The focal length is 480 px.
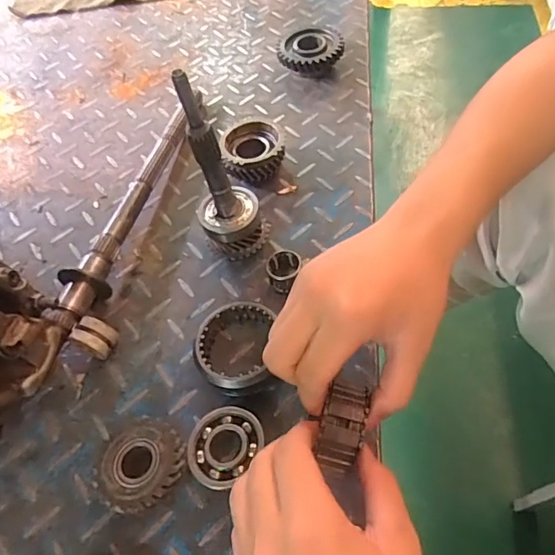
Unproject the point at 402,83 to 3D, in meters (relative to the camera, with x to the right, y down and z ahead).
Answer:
(0.425, -0.655, 1.552)

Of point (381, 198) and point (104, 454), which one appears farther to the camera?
point (381, 198)

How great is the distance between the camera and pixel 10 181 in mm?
534

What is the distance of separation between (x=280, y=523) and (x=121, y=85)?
0.561 metres

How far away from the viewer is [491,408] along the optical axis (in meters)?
0.990

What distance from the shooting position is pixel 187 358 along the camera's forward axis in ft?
1.273

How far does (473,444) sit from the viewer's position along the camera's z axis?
97.0 cm

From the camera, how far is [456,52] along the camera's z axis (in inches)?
62.62

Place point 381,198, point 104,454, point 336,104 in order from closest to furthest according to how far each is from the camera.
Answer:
point 104,454, point 336,104, point 381,198

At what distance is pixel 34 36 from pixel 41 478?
60.2cm

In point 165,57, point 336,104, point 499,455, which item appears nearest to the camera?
point 336,104

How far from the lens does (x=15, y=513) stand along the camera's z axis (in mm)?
345

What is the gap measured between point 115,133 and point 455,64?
1.416m

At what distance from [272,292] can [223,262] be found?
0.184ft

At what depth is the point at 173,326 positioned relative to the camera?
1.340 feet

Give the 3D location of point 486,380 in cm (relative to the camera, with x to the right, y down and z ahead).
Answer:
(45.4, 22.2, 100.8)

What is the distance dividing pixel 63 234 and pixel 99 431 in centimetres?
21.1

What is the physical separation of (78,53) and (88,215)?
0.300 meters

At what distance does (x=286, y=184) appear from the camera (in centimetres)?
47.9

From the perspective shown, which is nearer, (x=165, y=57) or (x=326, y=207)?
(x=326, y=207)

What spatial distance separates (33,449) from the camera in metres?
0.367

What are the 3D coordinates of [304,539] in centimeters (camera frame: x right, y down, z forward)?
(1.1, 10.4, 19.6)

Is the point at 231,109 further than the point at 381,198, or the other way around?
the point at 381,198
